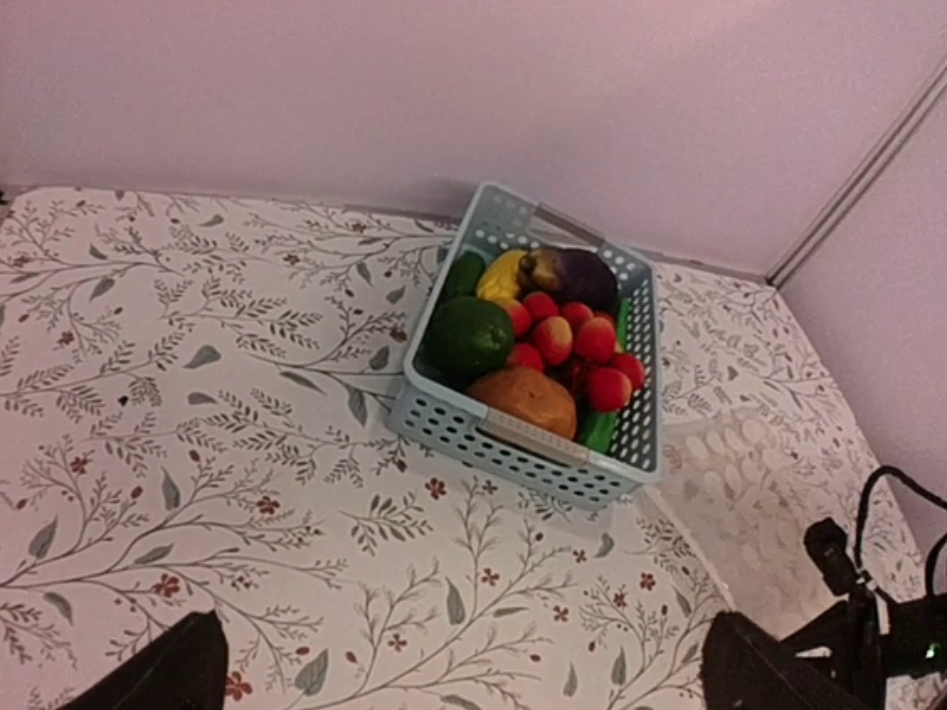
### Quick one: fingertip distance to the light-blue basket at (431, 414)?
The fingertips are 32.0 cm from the light-blue basket at (431, 414).

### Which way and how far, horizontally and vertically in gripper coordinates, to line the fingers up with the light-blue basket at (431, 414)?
The in-plane displacement from the gripper axis to the light-blue basket at (431, 414) amounts to 2.3 cm left and 12.5 cm down.

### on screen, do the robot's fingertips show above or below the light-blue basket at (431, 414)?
The robot's fingertips appear below the light-blue basket at (431, 414) in the picture.

